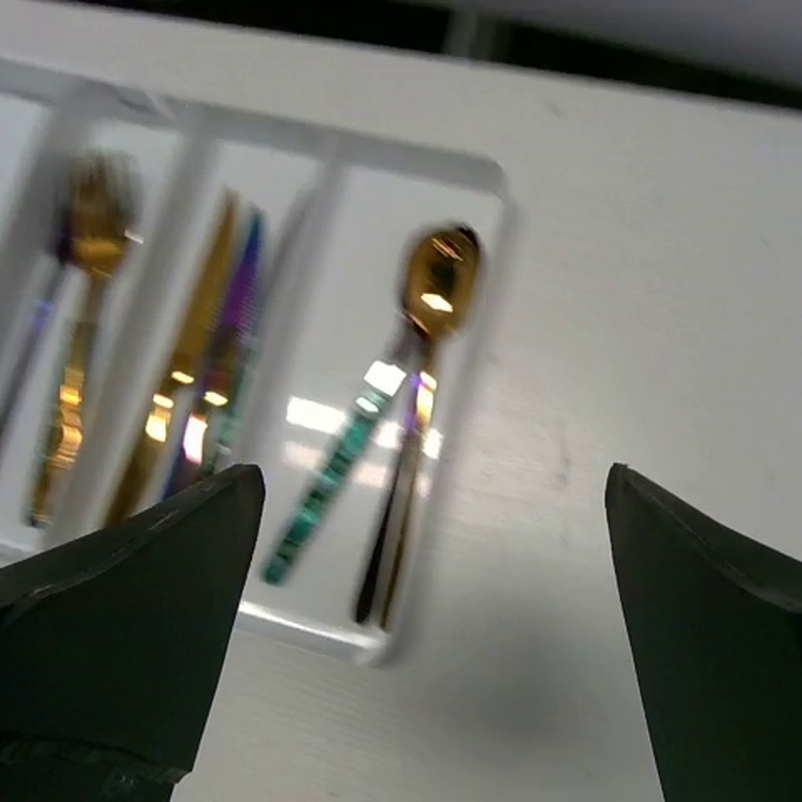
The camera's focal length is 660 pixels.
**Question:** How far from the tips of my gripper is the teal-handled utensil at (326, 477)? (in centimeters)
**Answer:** 20.3

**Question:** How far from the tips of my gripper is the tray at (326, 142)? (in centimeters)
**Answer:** 28.6

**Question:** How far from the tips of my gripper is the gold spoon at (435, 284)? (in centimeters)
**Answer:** 21.1

